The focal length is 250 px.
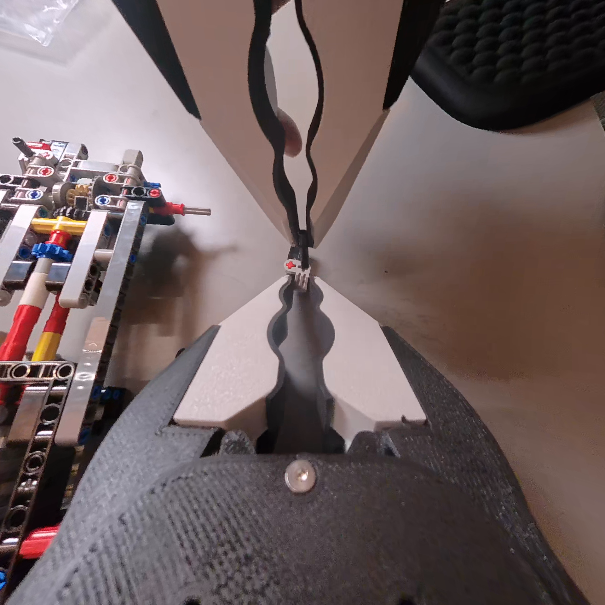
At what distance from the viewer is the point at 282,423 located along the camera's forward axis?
0.136 m

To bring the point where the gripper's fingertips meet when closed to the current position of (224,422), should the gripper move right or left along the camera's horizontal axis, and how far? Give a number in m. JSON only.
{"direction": "left", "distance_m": 0.019}

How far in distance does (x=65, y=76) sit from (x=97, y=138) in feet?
0.304

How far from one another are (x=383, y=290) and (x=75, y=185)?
18.8 cm

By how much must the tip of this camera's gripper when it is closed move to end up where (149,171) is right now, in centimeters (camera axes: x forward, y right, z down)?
(4.1, -11.6, -8.5)

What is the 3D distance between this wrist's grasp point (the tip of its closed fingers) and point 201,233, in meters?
0.080

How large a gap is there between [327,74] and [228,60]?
2.8cm

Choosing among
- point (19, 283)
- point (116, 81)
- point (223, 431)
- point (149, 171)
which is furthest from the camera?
point (116, 81)

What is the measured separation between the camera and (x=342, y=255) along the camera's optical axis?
164 mm

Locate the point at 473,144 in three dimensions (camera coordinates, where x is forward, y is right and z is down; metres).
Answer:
(0.184, 0.124, -0.115)

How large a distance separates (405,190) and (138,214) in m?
0.167

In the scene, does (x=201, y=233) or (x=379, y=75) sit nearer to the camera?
(x=379, y=75)

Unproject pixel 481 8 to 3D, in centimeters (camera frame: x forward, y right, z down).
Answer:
(19.8, 14.0, -22.9)

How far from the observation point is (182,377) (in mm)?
75

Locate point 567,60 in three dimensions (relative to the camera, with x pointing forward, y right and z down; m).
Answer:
(0.176, 0.184, -0.168)

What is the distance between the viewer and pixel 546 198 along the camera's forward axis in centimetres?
16.7

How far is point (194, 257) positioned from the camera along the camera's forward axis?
16.9cm

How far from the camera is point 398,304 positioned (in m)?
0.152

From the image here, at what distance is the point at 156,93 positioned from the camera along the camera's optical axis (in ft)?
0.719

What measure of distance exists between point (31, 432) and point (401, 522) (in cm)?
13.0

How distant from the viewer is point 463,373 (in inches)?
5.44

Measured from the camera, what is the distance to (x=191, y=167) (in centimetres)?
19.2

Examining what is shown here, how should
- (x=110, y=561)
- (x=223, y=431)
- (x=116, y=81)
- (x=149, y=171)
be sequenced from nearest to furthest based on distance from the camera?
(x=110, y=561)
(x=223, y=431)
(x=149, y=171)
(x=116, y=81)

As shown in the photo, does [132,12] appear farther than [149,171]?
No

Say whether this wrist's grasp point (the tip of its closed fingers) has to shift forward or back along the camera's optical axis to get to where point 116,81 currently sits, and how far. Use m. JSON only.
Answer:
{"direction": "forward", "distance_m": 0.074}

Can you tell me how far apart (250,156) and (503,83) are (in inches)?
8.05

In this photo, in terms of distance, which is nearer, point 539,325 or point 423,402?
point 423,402
